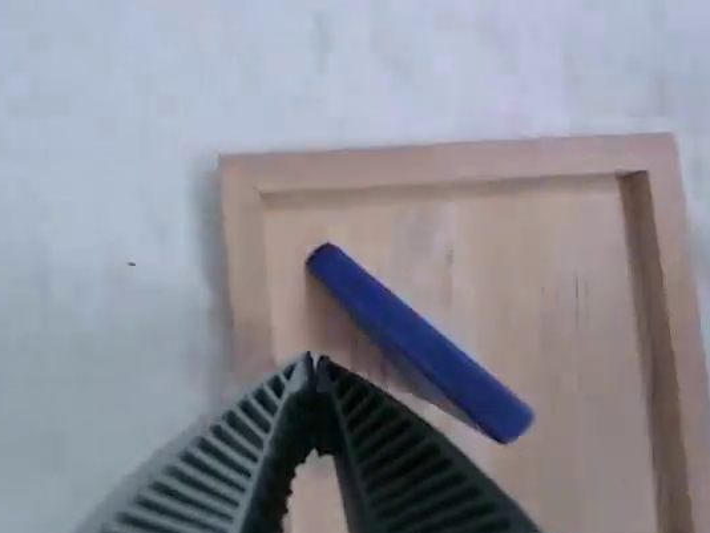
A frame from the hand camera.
the depth at pixel x=267, y=65 (cm)? Just the number. -> 15.9
the depth at the square wooden tray near x=454, y=157 (cm)? Just the number. -> 16.1
the depth at pixel x=473, y=25 (cm)? Just the number. -> 17.2
the depth at pixel x=512, y=475 (cm)? Just the number. -> 15.8
the depth at pixel x=527, y=467 (cm)? Just the number. -> 15.9
the depth at pixel x=71, y=481 (cm)? Just the number. -> 13.9
In this picture, how far from the camera is pixel x=230, y=231 (cm)? Just the number. -> 14.3
